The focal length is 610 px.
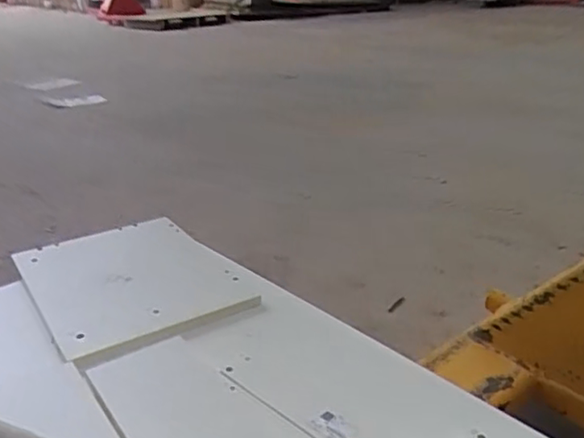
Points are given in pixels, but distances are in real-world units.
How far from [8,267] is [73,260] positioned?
0.497 m

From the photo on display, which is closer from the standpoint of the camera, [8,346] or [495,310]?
[8,346]

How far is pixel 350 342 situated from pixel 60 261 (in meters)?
0.534

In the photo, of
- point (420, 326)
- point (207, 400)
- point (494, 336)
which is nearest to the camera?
point (207, 400)

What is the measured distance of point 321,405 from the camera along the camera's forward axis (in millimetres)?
740

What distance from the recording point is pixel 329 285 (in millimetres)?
1421

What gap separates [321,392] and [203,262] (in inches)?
16.51

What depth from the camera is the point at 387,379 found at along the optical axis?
842 millimetres

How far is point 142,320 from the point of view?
2.992 feet

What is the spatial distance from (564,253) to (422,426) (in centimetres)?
96.6

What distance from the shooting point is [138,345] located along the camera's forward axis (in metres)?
0.839

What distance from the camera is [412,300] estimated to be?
4.413ft

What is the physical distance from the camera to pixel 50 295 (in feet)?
3.256

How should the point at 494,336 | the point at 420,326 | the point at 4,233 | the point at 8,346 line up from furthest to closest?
the point at 4,233 > the point at 420,326 > the point at 494,336 > the point at 8,346

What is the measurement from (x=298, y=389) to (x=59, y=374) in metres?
0.312

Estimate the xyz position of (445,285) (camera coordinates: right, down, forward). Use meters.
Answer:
(0.344, 0.149, 1.371)

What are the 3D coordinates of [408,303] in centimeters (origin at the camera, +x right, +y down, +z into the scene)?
(25.4, 18.5, 133.1)

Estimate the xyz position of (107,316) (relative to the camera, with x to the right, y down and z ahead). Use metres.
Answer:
(-0.276, 0.145, 0.914)

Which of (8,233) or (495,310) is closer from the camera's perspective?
(495,310)

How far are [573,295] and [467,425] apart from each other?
0.323 m

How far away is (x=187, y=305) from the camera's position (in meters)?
0.954

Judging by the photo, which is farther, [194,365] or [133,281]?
[133,281]

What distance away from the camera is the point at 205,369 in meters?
0.791
